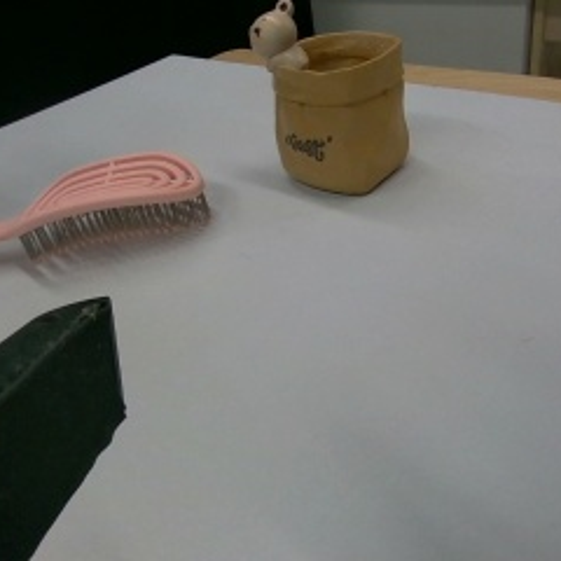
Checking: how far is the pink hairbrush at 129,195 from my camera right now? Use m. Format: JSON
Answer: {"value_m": 0.290}
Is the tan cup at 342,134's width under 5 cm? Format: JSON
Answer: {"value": false}
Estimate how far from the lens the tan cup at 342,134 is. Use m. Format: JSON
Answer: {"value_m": 0.287}
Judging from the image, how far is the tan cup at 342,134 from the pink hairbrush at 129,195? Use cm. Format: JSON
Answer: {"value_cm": 12.6}
